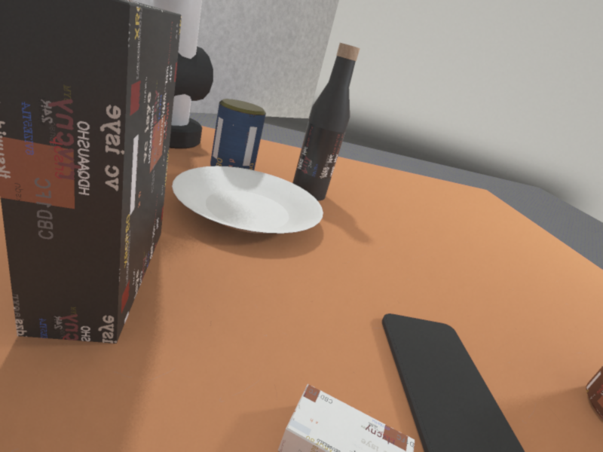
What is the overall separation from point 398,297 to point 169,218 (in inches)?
10.92

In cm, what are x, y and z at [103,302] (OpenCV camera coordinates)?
(-12.9, 5.0, 23.8)

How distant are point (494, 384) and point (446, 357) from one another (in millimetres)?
46

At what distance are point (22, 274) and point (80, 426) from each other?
0.313 feet

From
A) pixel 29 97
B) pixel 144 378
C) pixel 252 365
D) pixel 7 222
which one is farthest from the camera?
pixel 252 365

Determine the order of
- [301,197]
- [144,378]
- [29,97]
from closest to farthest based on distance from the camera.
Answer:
[29,97] → [144,378] → [301,197]

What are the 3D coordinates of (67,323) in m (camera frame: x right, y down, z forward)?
(-0.155, 0.065, 0.241)

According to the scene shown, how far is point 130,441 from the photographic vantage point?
20.2 cm

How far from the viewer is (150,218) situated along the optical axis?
308 mm

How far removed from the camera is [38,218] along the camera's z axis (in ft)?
0.672

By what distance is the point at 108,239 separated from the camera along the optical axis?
217mm

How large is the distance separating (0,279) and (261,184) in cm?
34.4

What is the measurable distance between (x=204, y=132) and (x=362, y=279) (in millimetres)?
526

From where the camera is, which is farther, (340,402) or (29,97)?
(340,402)

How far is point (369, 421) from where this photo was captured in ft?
0.742

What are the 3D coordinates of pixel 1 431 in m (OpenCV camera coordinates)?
(-0.157, 0.108, 0.191)

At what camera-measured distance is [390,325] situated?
340 mm

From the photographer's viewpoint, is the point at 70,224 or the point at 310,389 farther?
the point at 310,389

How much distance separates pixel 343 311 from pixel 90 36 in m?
0.288

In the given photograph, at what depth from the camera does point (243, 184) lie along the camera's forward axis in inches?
21.67

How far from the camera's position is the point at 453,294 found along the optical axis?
1.435 ft

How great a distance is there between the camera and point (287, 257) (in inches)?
16.39

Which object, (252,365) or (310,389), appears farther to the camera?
(252,365)
